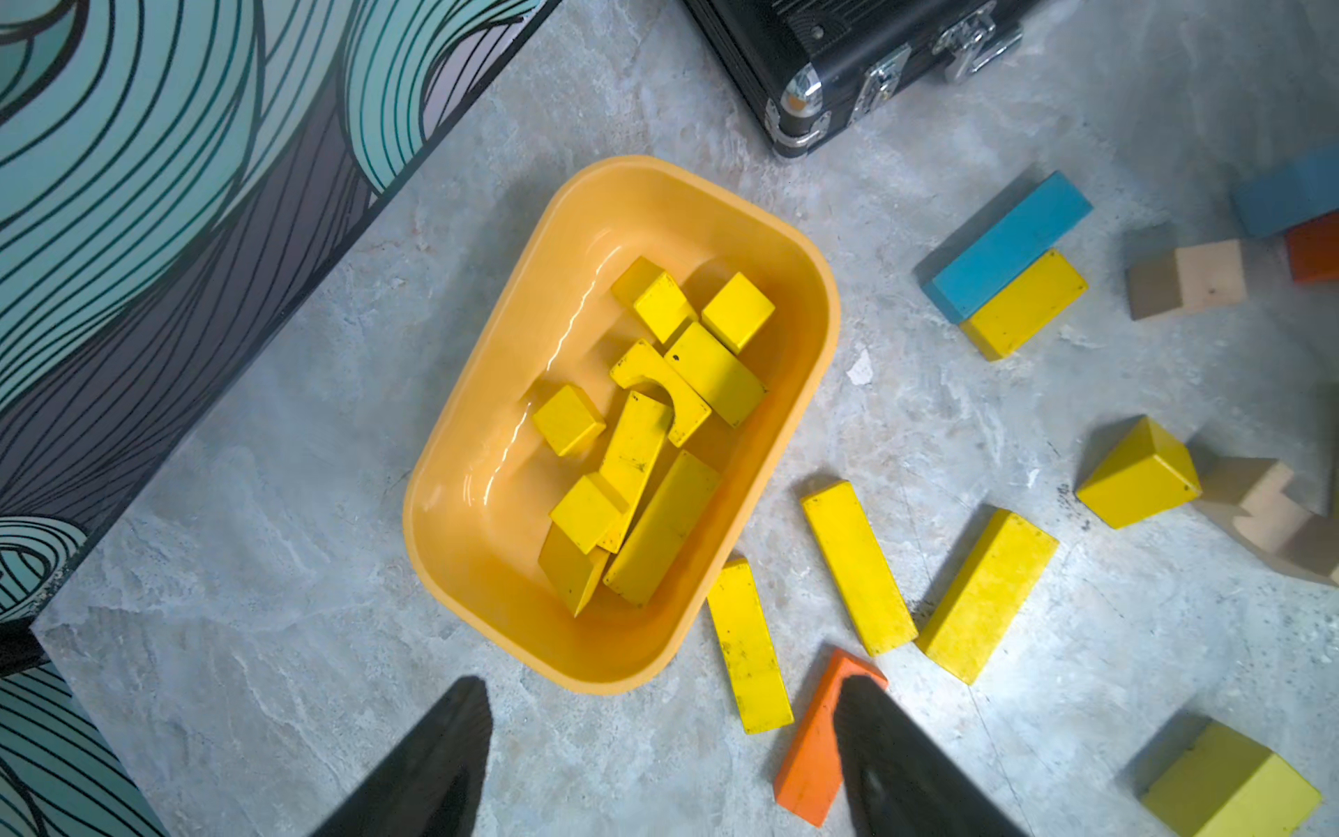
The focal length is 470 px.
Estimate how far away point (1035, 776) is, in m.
0.267
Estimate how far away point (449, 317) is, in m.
0.323
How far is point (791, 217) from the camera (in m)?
0.297
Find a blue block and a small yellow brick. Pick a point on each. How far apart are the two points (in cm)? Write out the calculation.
Blue block: at (1048, 213), depth ≈ 26.6 cm
Small yellow brick: at (1011, 553), depth ≈ 26.1 cm
Offset in the image plane ≈ 18.1 cm
Depth offset = 26.6 - 26.1 = 0.5 cm
Distance = √(offset in the image plane² + depth offset²) = √(18.1² + 0.5²) = 18.1 cm
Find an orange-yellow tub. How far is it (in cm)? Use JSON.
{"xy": [490, 480], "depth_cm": 30.5}
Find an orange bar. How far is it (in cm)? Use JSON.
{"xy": [806, 786], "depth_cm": 26.9}
